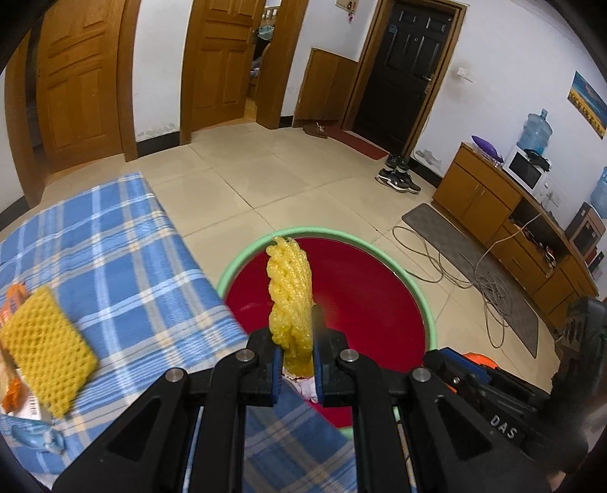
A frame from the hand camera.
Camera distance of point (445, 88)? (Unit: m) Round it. 1.46 metres
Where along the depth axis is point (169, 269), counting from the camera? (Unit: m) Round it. 0.20 metres
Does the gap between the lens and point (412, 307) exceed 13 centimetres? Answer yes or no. yes
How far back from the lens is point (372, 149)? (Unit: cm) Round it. 225 centimetres
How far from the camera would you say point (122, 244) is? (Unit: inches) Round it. 8 inches
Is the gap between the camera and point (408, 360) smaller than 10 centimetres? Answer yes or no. no
